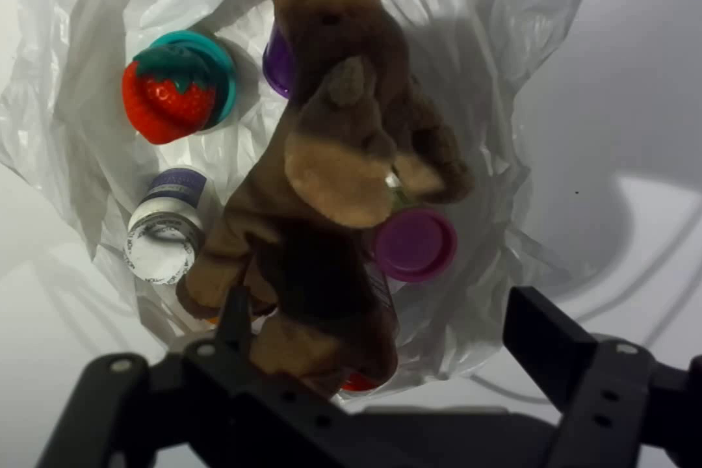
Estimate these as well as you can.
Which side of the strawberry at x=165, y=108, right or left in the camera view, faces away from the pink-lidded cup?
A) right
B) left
B
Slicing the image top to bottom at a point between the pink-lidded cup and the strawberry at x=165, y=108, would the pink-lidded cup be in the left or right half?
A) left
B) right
B
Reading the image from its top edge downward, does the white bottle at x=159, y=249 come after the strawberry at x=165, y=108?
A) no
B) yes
B
